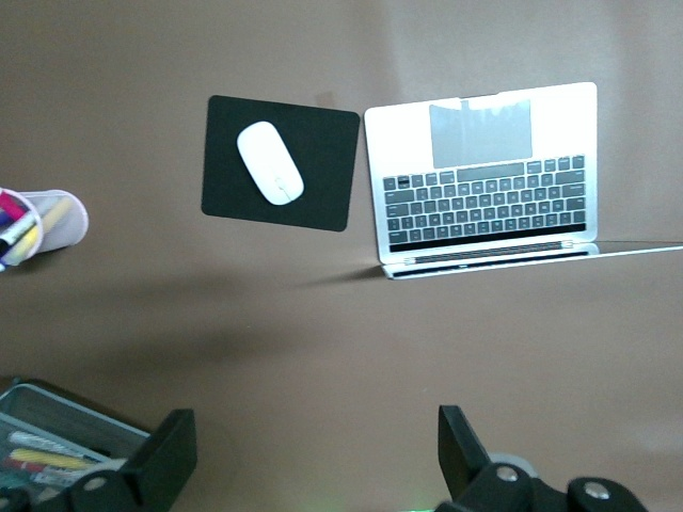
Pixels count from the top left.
How far are the laptop @ [486, 176] and the spot at pixel [362, 467] from each other? Answer: Approx. 47.6 cm.
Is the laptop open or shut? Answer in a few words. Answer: It is open.
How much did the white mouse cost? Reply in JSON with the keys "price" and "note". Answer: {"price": null, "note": "The photo doesn't show what the mouse cost."}
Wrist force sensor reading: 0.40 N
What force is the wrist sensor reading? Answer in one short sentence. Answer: The wrist force sensor reads 0.40 N.
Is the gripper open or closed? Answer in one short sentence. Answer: The gripper is open.
